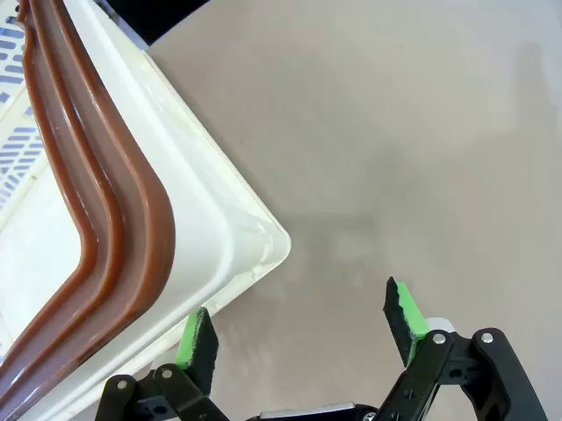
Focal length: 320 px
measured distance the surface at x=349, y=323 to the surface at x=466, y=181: 15.2 centimeters
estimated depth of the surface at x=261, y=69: 26.4 centimeters
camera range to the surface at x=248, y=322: 24.7 centimeters
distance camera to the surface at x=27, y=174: 27.1 centimeters
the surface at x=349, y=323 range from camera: 23.7 centimeters
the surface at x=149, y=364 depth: 25.5 centimeters
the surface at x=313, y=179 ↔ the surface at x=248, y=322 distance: 12.6 centimeters
